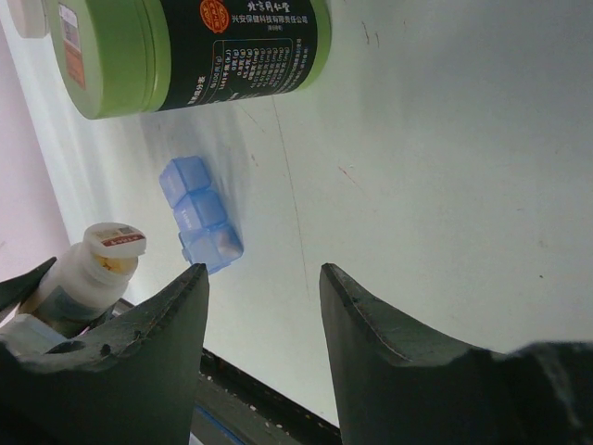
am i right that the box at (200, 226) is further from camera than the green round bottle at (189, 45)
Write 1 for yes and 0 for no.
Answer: 1
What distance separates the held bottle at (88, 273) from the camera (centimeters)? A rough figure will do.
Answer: 25 centimeters.
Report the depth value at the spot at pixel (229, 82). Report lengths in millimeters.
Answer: 157 millimeters.
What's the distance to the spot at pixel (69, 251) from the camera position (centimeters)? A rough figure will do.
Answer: 26 centimeters.
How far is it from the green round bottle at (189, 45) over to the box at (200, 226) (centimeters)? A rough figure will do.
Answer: 16 centimeters.
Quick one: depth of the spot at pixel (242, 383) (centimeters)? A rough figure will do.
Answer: 37 centimeters.
